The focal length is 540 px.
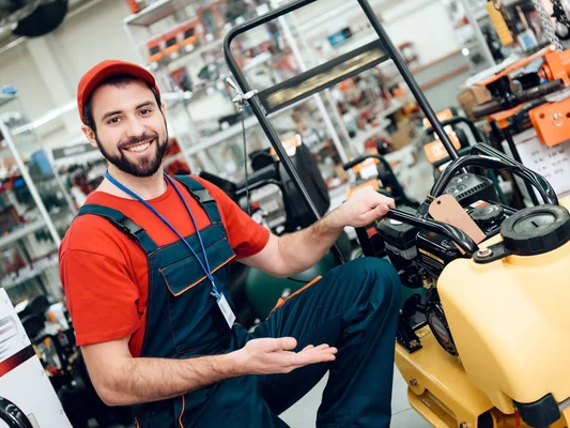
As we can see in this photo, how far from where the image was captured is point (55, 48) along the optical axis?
9.39m

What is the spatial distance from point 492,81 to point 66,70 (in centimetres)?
841

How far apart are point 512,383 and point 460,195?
0.71m

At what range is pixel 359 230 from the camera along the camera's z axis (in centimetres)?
184

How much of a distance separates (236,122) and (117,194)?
3.91 meters

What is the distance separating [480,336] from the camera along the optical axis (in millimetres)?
1058

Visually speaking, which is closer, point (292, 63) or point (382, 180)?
point (382, 180)

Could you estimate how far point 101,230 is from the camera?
1389mm

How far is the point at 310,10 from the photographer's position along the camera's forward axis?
663 centimetres

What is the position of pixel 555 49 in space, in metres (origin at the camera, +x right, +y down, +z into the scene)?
(1.26, -0.77, 2.52)

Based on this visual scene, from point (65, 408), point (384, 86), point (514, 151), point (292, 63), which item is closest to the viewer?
point (514, 151)

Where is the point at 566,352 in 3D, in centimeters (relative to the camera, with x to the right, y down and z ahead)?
(54, 27, 103)

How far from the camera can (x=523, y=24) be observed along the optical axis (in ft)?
15.9

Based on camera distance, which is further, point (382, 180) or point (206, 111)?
point (206, 111)

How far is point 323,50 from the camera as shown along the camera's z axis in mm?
6478

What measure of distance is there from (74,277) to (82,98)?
529mm

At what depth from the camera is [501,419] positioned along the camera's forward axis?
1.32 m

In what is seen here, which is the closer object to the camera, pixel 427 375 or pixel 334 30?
pixel 427 375

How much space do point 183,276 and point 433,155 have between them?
1.89 metres

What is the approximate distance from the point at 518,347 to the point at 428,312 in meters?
0.47

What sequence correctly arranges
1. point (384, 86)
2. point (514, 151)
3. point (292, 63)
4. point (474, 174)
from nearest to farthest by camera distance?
point (474, 174)
point (514, 151)
point (292, 63)
point (384, 86)

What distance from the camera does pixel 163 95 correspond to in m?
5.62

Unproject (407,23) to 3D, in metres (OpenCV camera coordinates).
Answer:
(1.90, -2.95, 8.38)
